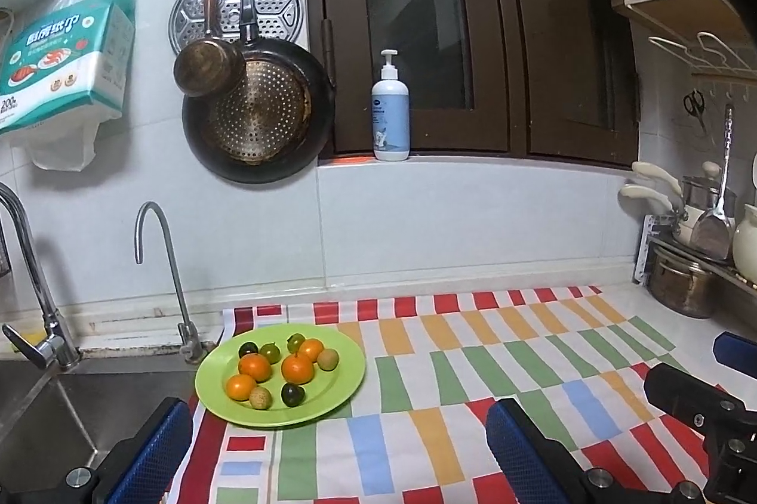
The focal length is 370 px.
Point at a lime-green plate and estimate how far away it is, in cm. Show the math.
Pixel: (328, 389)
Opposite edges: (195, 389), (364, 361)
Span in the image = √((364 − 195)² + (389 − 361)²) = 171 px
Actual span ≈ 21.7 cm
Depth = focal length × actual span / span in the image = 370 × 21.7 / 171 = 47.0 cm
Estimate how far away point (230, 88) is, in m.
0.430
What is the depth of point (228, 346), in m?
0.514
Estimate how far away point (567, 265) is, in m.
0.641
